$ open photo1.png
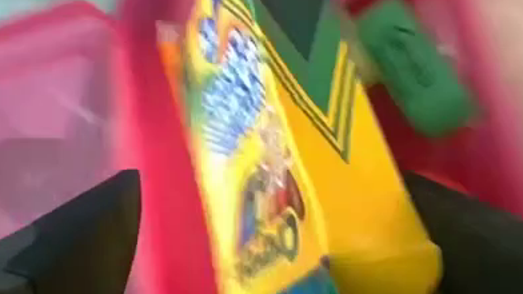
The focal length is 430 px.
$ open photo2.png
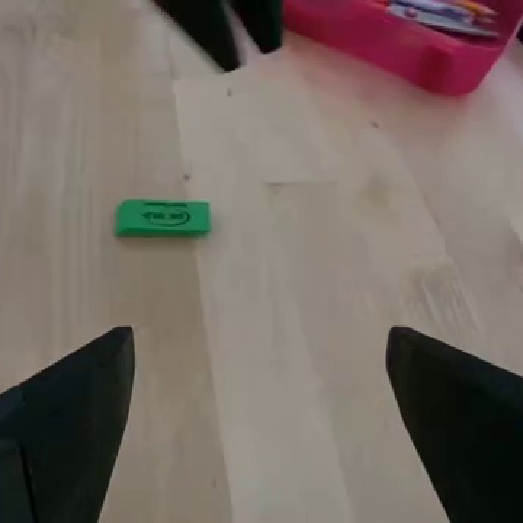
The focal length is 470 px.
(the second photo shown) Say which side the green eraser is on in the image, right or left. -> Left.
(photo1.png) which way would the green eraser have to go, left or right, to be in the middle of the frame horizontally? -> Left.
